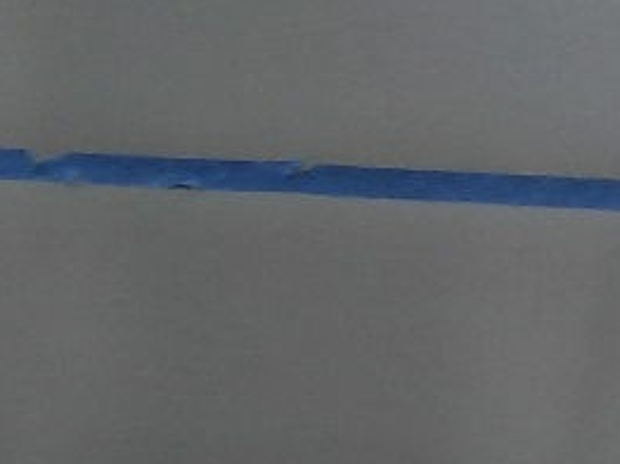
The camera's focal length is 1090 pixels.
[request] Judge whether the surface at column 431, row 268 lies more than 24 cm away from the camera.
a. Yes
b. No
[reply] a. Yes
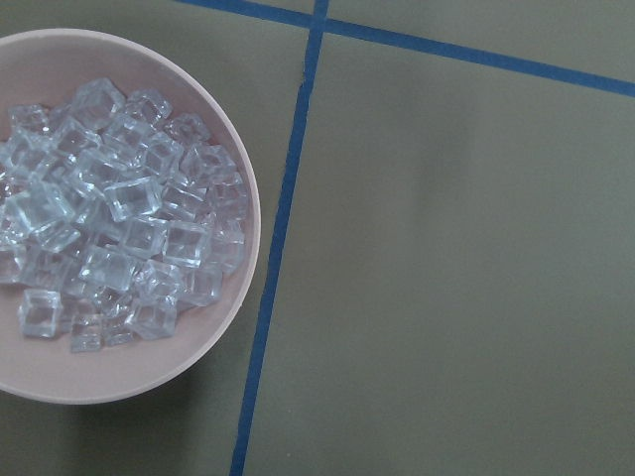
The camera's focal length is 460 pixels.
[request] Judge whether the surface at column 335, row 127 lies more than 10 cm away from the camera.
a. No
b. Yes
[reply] b. Yes
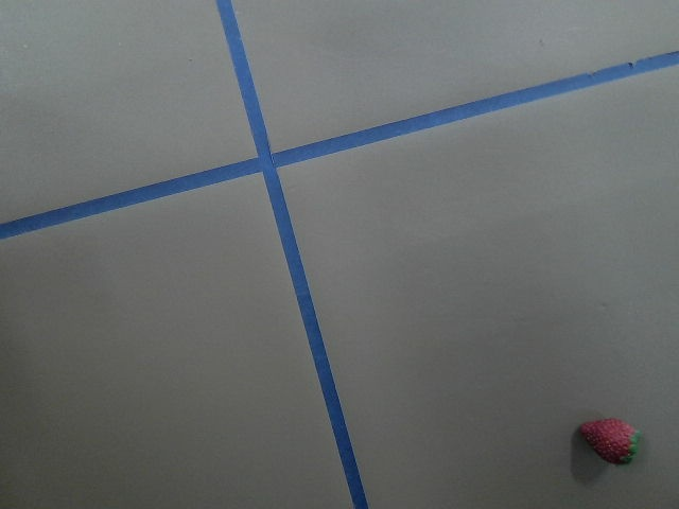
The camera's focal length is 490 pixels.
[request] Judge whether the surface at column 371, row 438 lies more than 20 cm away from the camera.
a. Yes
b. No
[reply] a. Yes
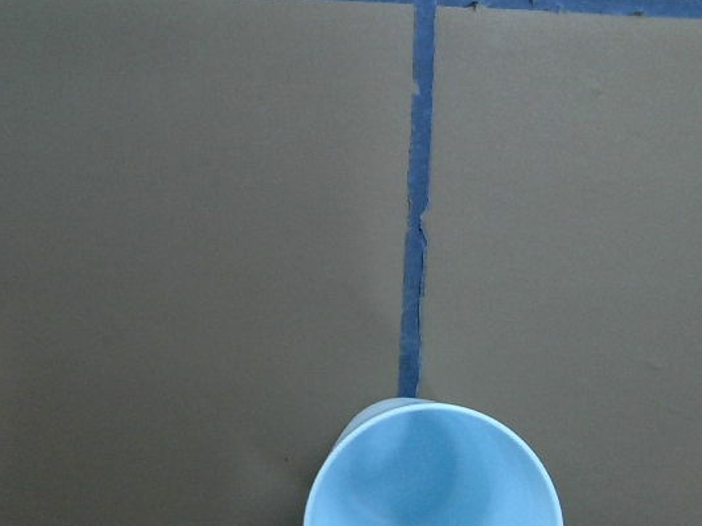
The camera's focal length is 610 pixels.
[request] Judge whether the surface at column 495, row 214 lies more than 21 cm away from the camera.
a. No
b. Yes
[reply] b. Yes
